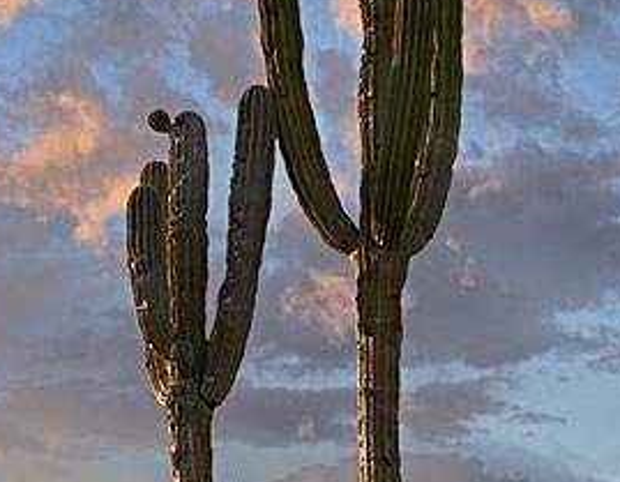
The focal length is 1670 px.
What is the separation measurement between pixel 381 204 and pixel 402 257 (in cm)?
60

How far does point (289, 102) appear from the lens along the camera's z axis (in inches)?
713

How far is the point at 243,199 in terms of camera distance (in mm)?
17428

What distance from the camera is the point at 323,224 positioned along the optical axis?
59.0 ft

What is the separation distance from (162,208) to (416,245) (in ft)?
8.90

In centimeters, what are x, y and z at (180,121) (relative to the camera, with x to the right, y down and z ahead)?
(-137, -128, 1781)

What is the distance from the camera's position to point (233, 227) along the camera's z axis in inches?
693

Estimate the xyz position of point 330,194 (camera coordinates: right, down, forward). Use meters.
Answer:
(0.22, -0.50, 18.07)

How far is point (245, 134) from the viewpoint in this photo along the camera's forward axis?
17.6 m

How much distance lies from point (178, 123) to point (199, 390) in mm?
2836

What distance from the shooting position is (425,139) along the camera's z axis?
1793cm

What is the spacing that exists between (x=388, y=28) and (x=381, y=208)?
6.61ft

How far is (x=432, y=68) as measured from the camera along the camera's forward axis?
18.2m

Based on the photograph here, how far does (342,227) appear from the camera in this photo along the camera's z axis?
58.9 ft

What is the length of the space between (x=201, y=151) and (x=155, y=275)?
1.40 metres

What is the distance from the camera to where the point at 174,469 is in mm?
17631

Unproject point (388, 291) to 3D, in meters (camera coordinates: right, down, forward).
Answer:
(0.82, 0.53, 17.75)

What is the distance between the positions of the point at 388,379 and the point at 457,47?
12.1ft
